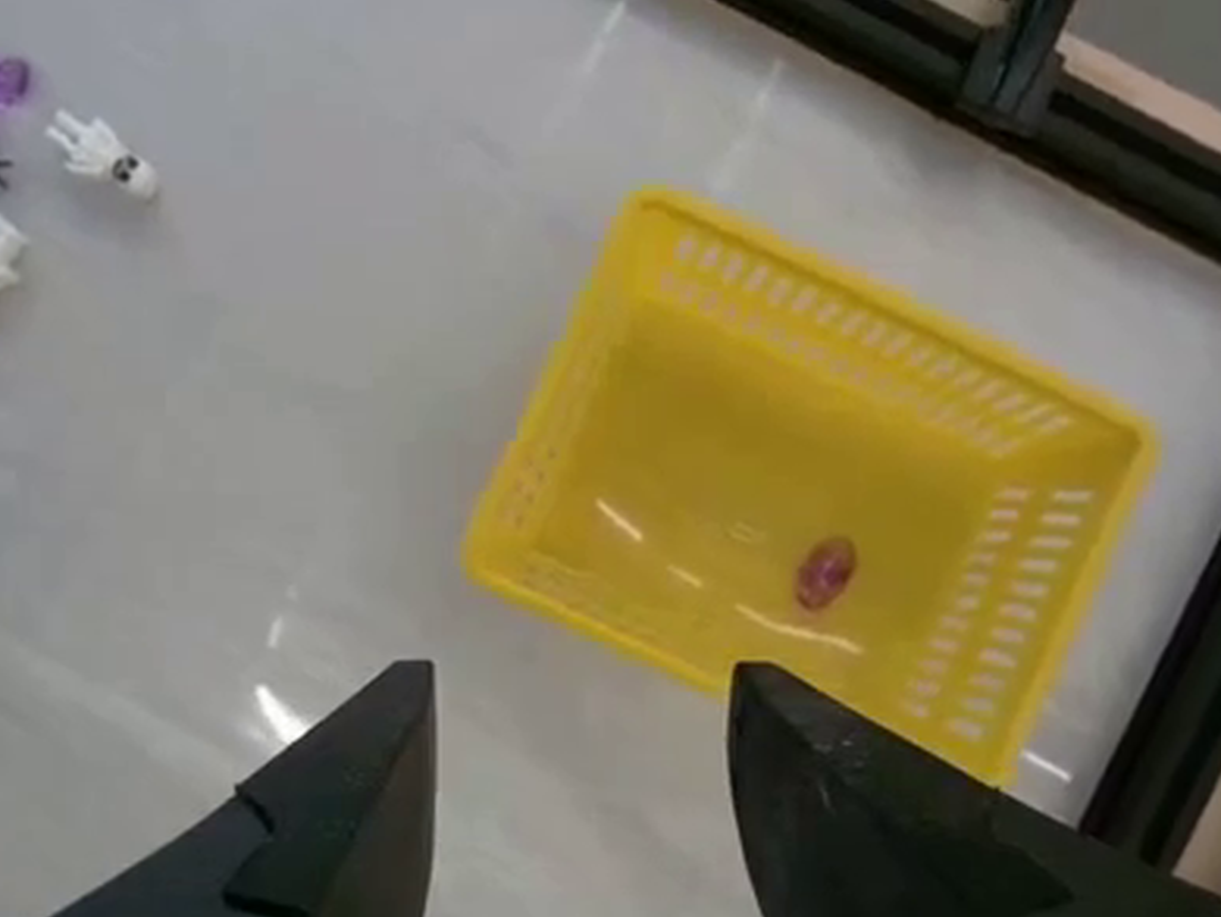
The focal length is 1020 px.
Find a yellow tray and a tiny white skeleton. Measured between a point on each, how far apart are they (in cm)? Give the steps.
Yellow tray: pixel (771, 414), depth ≈ 31.5 cm
Tiny white skeleton: pixel (101, 161), depth ≈ 30.4 cm
Gap across the image ≈ 21.7 cm
Depth gap = 31.5 − 30.4 = 1.1 cm
Total distance = √(gap across the image² + depth gap²) = √(21.7² + 1.1²) = 21.7 cm
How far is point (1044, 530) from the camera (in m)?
0.286
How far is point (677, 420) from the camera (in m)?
0.315
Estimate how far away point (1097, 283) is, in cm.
32.3
